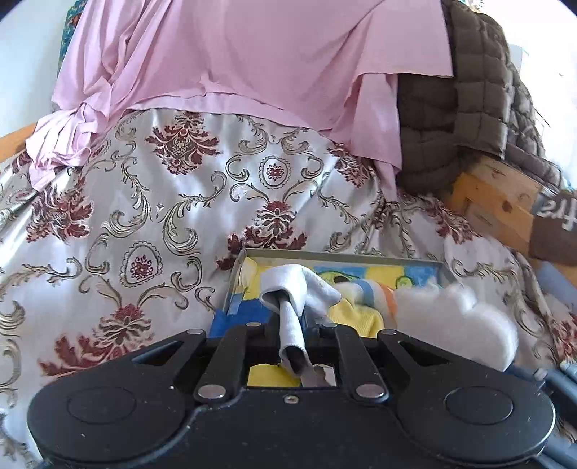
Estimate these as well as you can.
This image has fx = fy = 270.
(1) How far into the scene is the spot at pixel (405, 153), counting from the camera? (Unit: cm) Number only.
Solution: 62.4
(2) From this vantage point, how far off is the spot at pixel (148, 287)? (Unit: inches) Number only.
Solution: 12.8
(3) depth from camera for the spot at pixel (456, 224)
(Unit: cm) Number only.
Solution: 48.8
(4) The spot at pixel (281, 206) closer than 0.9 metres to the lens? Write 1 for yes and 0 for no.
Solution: 1
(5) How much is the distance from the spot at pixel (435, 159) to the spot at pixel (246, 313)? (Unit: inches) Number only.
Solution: 22.9
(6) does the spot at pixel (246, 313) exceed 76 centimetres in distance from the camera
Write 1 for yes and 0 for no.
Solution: 0
